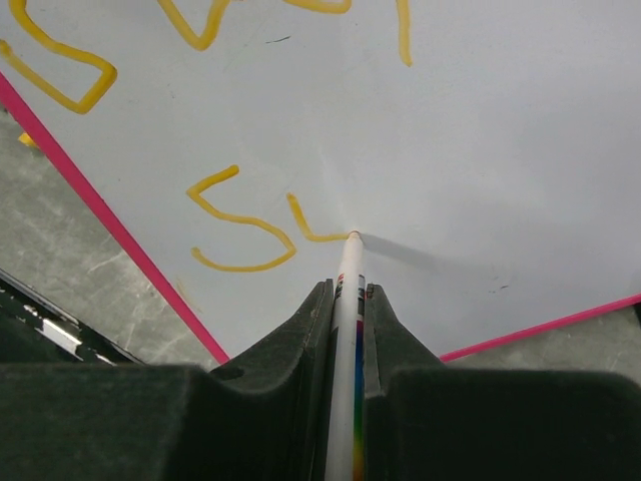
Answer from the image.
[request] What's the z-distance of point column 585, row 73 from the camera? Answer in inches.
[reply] 5.9
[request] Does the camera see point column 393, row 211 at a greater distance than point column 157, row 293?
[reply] No
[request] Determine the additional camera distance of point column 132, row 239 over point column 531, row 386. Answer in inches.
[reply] 5.9
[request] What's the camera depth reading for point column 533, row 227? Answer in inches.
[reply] 7.6
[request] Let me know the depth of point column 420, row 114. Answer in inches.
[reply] 6.2
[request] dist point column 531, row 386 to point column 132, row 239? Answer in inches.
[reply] 6.9
